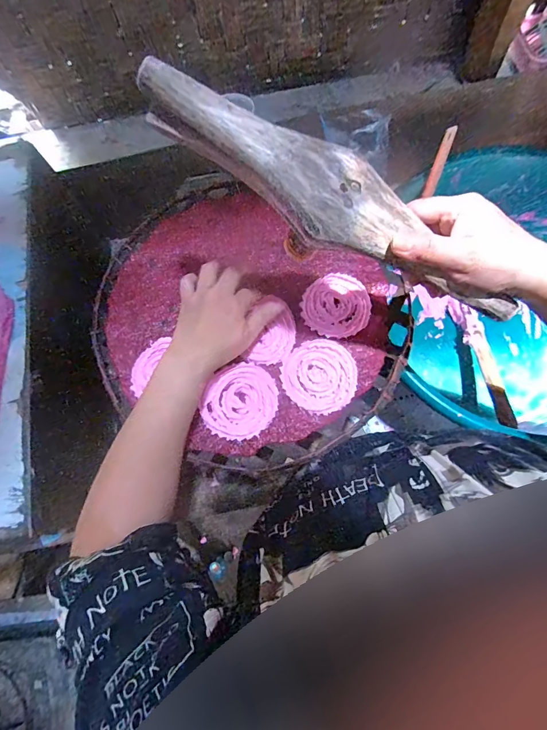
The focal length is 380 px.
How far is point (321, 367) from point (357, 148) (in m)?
0.337

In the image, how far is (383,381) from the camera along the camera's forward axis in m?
0.427

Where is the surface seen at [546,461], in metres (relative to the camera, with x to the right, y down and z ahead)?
(0.205, 0.072, 0.286)

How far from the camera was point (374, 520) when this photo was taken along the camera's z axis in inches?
11.33

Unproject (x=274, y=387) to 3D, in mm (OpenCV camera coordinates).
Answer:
(1, 26, 434)

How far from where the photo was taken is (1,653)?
2.483ft

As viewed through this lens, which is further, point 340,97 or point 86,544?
point 340,97

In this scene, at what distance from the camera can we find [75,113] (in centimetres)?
70.1

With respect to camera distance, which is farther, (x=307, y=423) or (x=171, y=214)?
(x=171, y=214)

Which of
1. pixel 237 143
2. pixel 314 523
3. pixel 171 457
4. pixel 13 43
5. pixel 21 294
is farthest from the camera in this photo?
pixel 13 43

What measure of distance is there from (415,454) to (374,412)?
80 millimetres

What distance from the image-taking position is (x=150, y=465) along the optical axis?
338 mm

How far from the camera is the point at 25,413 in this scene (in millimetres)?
421

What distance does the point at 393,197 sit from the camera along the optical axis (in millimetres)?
280

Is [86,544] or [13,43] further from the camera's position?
[13,43]

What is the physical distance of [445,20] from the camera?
2.042 feet

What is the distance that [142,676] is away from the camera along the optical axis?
0.214m

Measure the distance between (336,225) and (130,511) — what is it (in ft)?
0.908

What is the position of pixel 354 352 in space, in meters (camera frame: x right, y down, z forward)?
(0.094, -0.014, 0.441)

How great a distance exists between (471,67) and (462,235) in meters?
0.611

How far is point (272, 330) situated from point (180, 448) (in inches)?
6.89

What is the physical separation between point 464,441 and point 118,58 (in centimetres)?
75.6

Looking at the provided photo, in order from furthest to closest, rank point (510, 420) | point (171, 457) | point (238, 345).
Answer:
point (510, 420) > point (238, 345) > point (171, 457)
